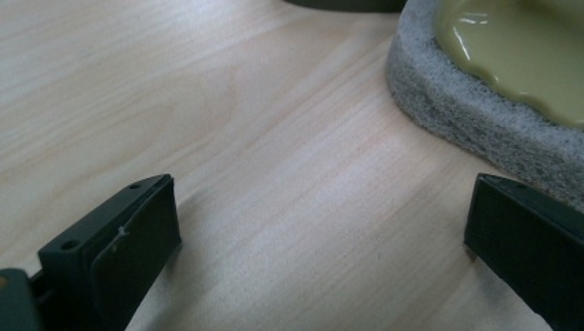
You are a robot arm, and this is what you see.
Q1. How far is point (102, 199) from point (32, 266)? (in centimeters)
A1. 2.7

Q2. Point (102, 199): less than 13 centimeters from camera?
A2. Yes

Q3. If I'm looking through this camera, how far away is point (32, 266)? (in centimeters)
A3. 9.1

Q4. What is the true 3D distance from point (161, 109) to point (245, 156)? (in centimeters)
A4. 4.0

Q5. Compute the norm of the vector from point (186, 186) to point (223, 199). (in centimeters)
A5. 1.4

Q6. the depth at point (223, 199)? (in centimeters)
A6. 10.1

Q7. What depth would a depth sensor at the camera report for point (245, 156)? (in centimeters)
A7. 10.8

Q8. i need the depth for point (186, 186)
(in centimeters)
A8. 10.2

